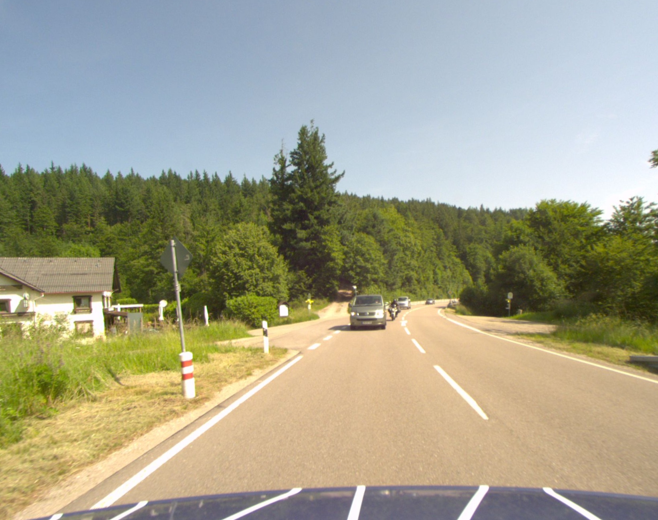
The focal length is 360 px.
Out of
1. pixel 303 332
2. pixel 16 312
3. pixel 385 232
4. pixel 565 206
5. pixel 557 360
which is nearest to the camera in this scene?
pixel 557 360

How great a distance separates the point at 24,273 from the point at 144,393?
138 feet

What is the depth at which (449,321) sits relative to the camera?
24761 mm

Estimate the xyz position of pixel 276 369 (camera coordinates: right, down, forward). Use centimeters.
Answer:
(-128, 277, 906)

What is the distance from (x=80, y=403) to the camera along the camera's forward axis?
6379 mm

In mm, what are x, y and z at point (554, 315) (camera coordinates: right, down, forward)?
(19721, 4776, 29581)

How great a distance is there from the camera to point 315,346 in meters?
13.2

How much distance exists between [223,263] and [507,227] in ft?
146

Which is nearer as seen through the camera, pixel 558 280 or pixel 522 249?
pixel 558 280

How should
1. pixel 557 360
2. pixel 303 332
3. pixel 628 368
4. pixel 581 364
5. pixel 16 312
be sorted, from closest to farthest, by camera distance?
pixel 628 368 → pixel 581 364 → pixel 557 360 → pixel 303 332 → pixel 16 312

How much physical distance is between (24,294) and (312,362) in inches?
1595

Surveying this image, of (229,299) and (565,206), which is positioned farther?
(565,206)

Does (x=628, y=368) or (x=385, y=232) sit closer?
(x=628, y=368)

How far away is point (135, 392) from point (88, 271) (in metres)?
40.8

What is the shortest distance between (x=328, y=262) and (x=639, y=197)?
43.6 m

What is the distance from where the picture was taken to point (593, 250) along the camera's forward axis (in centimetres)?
4062

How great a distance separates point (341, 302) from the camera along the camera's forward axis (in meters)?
55.7

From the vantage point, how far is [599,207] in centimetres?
4962

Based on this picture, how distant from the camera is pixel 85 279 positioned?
40749mm

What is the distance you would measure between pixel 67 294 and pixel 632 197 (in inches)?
2704

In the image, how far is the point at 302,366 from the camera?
30.7 ft

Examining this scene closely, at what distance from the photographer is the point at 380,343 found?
1351 centimetres

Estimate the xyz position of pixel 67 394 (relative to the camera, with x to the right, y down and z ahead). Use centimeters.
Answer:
(-432, 228, 628)
